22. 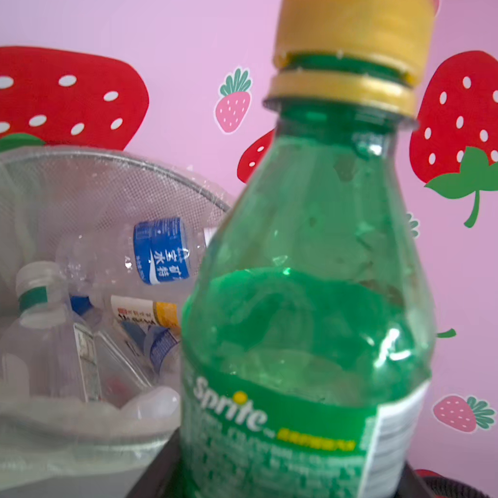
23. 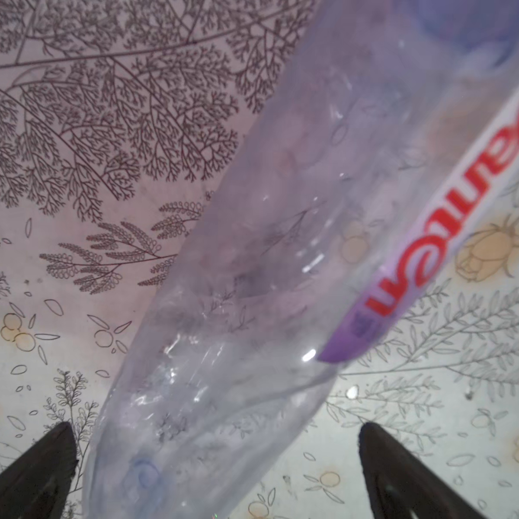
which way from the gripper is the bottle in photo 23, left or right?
right
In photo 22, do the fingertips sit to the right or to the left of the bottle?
right
